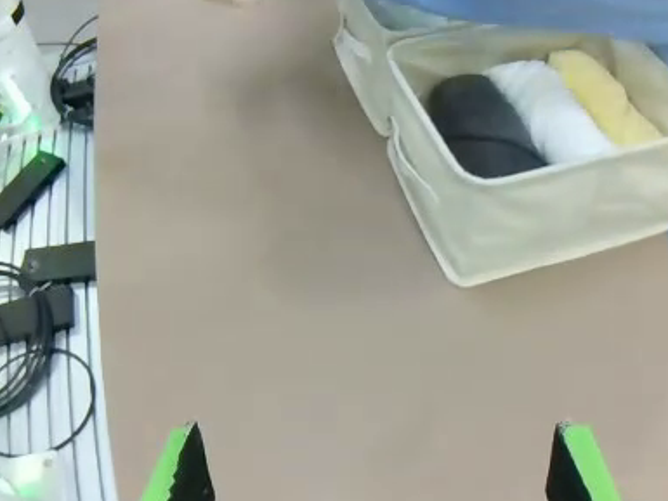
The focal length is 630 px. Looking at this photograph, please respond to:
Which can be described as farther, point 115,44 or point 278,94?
point 115,44

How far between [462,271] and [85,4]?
9.061 feet

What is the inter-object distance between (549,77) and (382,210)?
23.6 cm

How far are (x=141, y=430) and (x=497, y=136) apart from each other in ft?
1.450

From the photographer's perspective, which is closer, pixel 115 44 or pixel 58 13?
pixel 115 44

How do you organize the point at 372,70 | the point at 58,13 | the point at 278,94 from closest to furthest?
the point at 372,70 < the point at 278,94 < the point at 58,13

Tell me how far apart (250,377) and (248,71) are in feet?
1.459

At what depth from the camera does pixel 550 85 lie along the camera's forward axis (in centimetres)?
63.7

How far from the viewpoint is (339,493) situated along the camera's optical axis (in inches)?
19.30

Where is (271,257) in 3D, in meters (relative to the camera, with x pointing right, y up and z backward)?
(-0.063, -0.007, -0.636)

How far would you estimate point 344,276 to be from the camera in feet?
2.023

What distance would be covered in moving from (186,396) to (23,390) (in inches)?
12.07

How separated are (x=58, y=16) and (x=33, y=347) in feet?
8.082

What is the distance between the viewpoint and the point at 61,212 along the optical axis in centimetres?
89.8

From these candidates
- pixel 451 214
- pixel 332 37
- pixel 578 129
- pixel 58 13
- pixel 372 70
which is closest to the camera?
pixel 451 214

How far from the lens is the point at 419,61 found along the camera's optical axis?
0.639 m

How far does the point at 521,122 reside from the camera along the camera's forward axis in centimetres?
64.0

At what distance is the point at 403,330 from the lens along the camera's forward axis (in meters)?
0.577

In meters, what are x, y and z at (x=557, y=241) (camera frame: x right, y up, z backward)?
(0.215, 0.009, -0.581)

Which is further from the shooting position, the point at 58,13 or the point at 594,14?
the point at 58,13

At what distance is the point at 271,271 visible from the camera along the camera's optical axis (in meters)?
0.626

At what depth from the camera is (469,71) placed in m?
0.670

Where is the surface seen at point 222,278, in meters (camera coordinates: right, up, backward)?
(-0.111, -0.027, -0.624)
